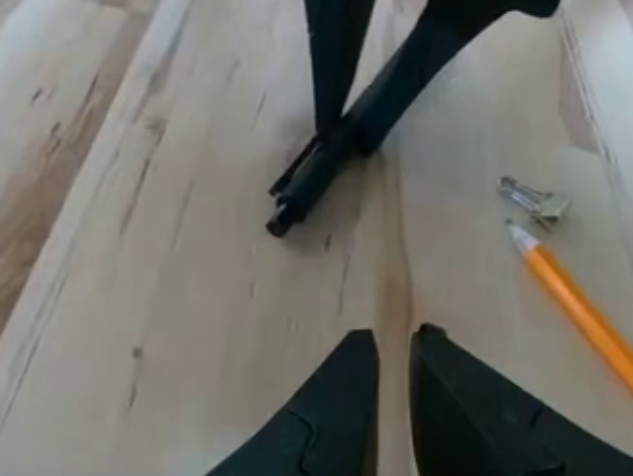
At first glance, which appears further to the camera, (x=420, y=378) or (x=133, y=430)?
(x=133, y=430)

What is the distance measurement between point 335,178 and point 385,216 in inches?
0.78

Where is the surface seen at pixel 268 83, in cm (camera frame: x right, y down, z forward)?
(-1.7, -5.5, 22.6)

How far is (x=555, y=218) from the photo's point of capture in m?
0.210

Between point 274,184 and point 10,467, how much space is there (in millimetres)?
104

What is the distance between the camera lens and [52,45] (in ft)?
0.708

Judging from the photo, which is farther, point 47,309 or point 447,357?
point 47,309

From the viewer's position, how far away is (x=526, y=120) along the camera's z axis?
24.4 centimetres

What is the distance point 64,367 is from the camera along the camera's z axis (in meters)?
0.145

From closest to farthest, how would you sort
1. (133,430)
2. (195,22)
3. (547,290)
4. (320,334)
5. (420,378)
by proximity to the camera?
(420,378), (133,430), (320,334), (547,290), (195,22)

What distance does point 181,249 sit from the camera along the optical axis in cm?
17.2

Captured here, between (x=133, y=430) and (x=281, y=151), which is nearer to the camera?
(x=133, y=430)

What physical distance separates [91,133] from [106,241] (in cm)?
4.3

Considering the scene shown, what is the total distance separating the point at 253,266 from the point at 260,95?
7.5cm

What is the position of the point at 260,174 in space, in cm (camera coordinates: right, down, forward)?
(-1.7, -2.0, 19.6)

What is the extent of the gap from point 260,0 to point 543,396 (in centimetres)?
18.9

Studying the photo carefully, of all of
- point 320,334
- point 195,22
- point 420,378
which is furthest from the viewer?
point 195,22

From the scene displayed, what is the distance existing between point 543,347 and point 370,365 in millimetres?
104

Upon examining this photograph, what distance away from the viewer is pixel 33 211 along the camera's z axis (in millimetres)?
171

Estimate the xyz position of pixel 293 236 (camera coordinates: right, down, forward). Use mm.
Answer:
(-7, 0, 183)

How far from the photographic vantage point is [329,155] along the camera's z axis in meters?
0.192

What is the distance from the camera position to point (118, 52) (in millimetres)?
220

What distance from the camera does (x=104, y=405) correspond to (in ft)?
0.461
